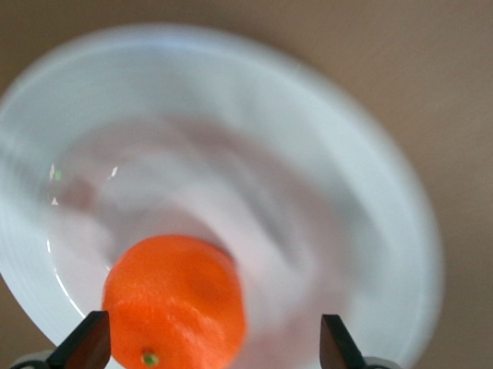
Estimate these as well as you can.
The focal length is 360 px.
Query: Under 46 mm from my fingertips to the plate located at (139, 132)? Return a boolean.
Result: False
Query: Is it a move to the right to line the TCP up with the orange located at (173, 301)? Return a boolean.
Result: False
